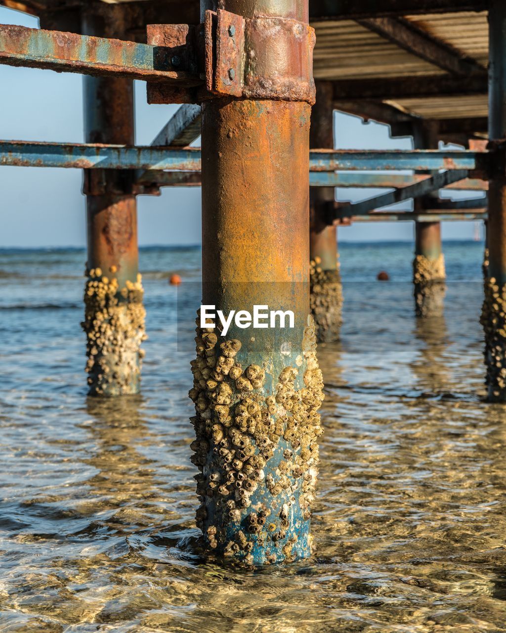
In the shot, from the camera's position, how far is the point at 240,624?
11.6ft

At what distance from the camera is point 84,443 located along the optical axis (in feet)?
23.5

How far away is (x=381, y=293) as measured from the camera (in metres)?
30.0

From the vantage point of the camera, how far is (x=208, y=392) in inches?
156

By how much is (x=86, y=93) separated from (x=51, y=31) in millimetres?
5175

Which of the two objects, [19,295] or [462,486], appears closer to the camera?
[462,486]

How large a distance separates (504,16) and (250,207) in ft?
17.5

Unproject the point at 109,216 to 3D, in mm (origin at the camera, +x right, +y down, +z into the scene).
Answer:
(-1438, -1006, 8602)

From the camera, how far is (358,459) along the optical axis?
653cm

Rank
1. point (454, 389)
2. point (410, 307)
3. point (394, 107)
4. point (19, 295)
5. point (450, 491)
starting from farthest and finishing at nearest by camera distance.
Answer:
point (19, 295), point (410, 307), point (394, 107), point (454, 389), point (450, 491)

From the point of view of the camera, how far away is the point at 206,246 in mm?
3998

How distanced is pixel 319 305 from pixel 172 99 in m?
9.39

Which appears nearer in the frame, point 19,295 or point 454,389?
point 454,389

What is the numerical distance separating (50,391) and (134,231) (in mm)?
2370

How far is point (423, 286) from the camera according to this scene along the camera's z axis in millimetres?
17734

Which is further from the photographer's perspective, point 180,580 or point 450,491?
point 450,491

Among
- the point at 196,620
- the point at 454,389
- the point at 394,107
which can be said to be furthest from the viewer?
the point at 394,107

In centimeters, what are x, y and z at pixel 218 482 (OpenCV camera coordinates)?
(-16, 77, 396)

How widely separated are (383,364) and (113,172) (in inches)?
194

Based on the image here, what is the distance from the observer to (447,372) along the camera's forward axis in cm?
1077

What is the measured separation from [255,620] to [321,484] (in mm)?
2311

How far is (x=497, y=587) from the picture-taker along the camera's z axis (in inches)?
155

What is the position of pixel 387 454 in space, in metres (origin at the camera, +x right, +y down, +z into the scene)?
(1.04, 1.07, 6.64)
